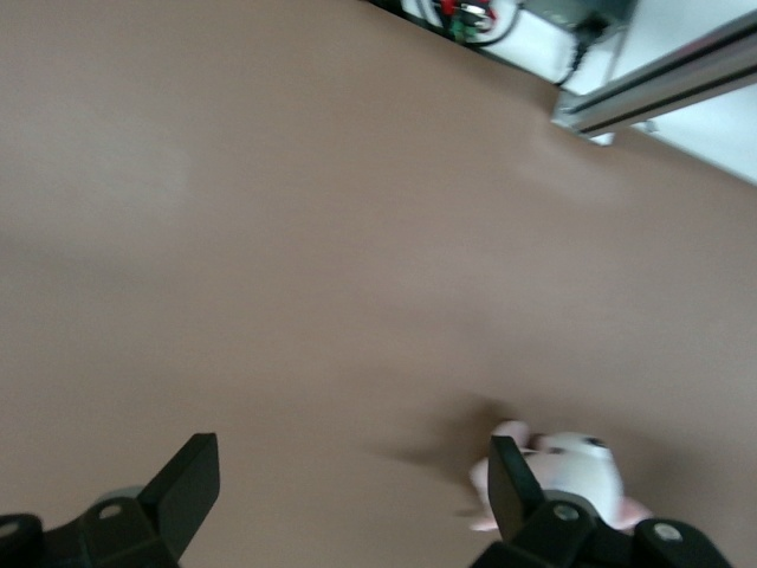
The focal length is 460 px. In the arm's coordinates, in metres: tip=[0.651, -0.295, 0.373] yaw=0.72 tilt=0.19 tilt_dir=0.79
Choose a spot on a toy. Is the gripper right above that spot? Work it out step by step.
Toy: at (571, 464)
Where the gripper would land: (312, 320)
Offset right in the image ≈ 0.243 m
Offset up in the image ≈ -0.136 m
Image right, in the arm's axes = (cos(yaw), sin(yaw)) = (cos(0.72), sin(0.72)) = (0.752, 0.659)
Image up, in the arm's axes = (-sin(yaw), cos(yaw)) = (-0.659, 0.752)
Move = offset right × image right + offset up × image up = 0.243 × (0.752, 0.659) + (-0.136) × (-0.659, 0.752) = (0.272, 0.058) m
New position = tip + move = (0.651, -0.295) + (0.272, 0.058) = (0.923, -0.237) m
Distance to move = √(0.272² + 0.058²) = 0.278 m
Lined up (within 0.02 m)? 0.278 ≥ 0.02, so no
